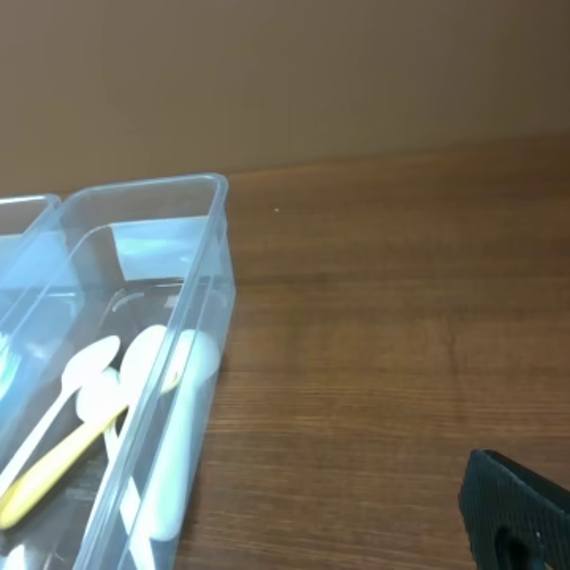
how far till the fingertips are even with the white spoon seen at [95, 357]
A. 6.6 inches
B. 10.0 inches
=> B
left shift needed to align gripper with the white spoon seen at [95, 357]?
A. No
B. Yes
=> B
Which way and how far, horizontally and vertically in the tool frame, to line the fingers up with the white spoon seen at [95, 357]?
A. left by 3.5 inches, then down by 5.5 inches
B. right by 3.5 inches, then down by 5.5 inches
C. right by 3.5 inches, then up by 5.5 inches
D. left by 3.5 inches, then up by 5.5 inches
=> A
